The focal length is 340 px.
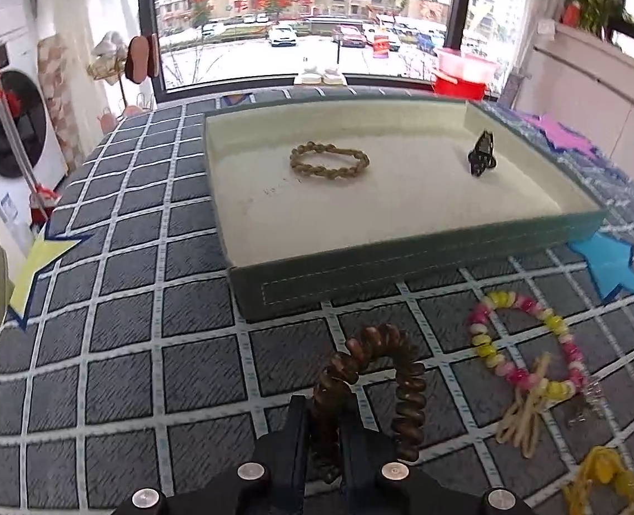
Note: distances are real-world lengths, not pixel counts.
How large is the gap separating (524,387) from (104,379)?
0.200 m

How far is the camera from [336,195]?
0.232m

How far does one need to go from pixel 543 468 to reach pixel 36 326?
0.283 metres

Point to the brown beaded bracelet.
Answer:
(377,376)

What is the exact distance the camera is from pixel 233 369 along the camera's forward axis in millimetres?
142

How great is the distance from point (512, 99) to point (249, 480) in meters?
2.360

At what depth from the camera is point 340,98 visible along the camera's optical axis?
310 millimetres

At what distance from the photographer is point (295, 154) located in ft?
0.864

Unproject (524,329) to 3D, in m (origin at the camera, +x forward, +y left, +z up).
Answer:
(0.160, -0.114, -0.035)

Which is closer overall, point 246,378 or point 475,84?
point 246,378

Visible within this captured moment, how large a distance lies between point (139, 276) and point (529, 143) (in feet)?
1.146

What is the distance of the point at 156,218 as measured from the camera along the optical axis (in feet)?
0.724

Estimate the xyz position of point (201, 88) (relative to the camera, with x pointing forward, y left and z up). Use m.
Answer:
(1.749, 0.660, 1.006)

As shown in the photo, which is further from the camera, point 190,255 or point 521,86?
point 521,86

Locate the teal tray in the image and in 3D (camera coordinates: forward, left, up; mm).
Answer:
(377, 270), at (163, -29, -6)

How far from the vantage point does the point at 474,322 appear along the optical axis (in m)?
0.159

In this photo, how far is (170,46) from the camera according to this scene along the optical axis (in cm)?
157.3

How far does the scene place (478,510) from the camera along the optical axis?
0.053m

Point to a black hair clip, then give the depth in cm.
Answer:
(481, 152), 26.6 cm

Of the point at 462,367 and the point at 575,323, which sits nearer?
the point at 462,367

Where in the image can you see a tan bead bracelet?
[330,163]
